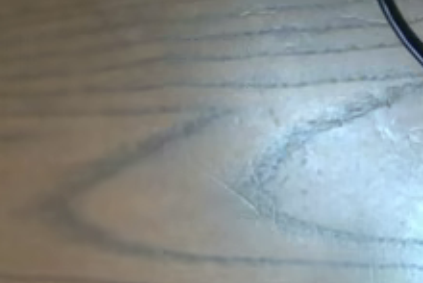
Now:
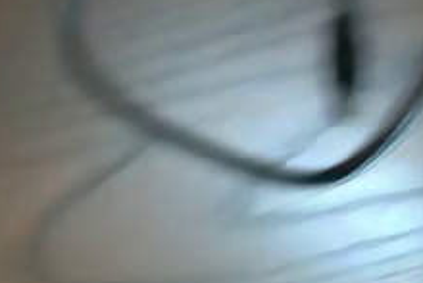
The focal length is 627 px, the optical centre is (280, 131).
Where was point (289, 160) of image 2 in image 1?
out of view
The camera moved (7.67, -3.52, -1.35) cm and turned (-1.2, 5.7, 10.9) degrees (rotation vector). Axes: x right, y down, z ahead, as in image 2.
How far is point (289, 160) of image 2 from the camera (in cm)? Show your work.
In image 1: out of view, so can't triangulate
Depth by eye: about 25.5 cm
